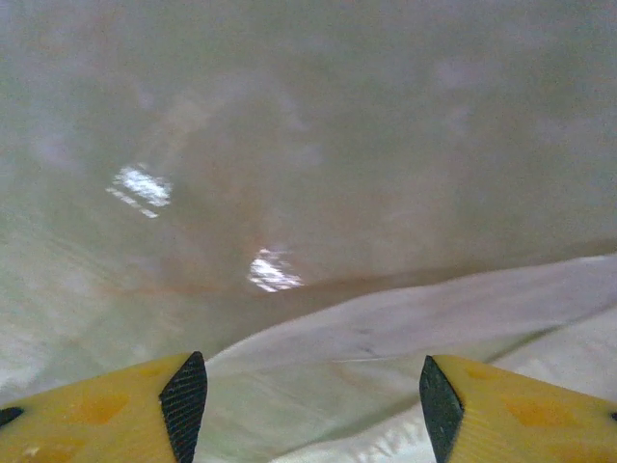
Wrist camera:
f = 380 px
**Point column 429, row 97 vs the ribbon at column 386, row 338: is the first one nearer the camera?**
Yes

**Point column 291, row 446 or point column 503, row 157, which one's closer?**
Point column 503, row 157

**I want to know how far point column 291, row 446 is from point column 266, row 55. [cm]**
12.8 centimeters

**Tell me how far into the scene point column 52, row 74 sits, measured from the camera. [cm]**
7.6 centimeters

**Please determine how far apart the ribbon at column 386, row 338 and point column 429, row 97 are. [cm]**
6.6 centimeters

